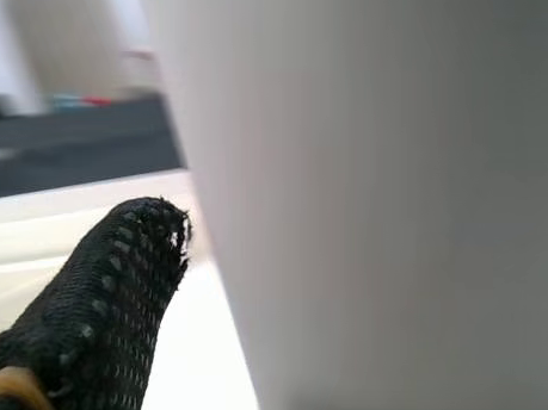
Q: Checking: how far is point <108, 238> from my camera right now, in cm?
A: 7.4cm
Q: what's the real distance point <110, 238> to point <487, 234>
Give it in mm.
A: 53mm
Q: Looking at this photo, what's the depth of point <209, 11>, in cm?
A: 4.1cm
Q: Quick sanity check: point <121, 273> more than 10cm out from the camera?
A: no
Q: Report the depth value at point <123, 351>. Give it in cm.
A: 6.4cm
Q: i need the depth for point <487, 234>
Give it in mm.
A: 47mm
